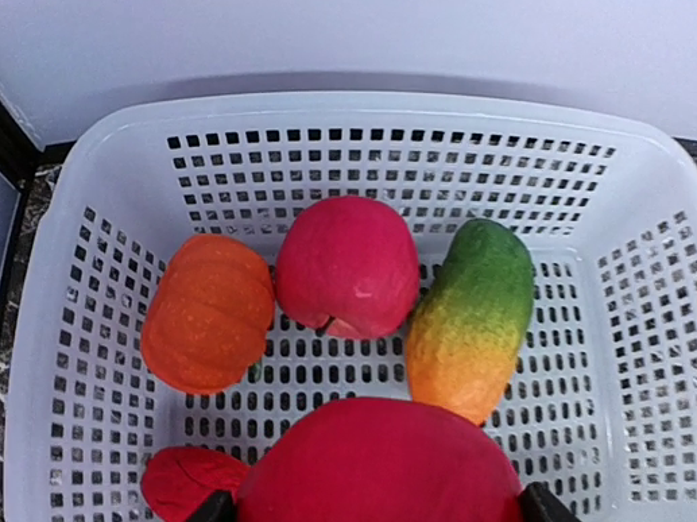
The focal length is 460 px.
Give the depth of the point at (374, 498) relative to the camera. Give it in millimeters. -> approximately 73 mm
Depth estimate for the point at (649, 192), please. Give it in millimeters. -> approximately 236 mm
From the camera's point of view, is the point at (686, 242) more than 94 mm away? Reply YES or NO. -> YES
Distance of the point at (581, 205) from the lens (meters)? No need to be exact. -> approximately 0.27 m
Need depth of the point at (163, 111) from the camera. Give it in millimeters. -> approximately 213 mm
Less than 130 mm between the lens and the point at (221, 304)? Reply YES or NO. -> NO
